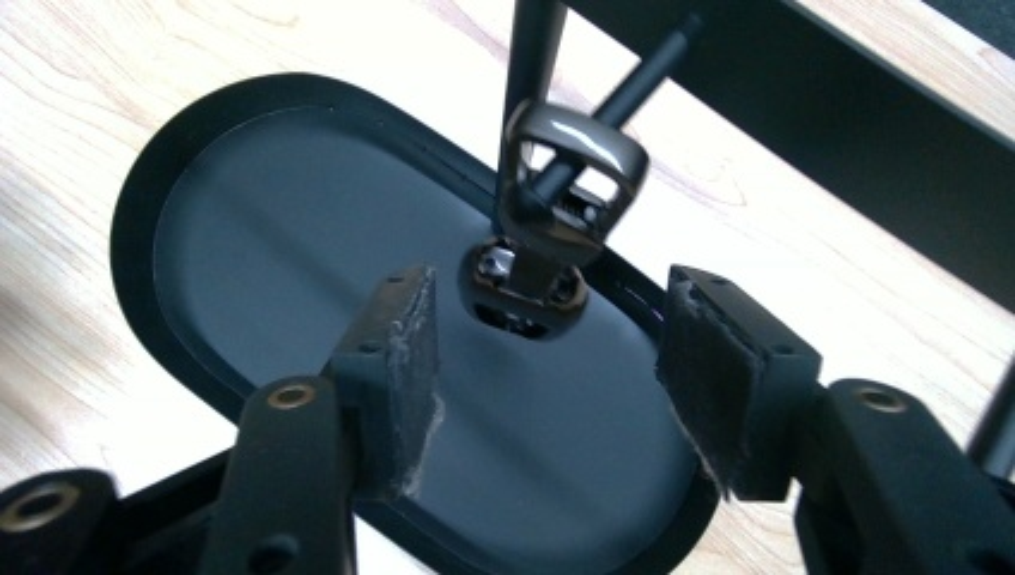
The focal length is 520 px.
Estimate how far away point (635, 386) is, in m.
0.253
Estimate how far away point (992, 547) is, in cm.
4.7
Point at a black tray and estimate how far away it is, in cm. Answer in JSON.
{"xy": [298, 192], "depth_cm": 25.9}
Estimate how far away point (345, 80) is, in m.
0.273
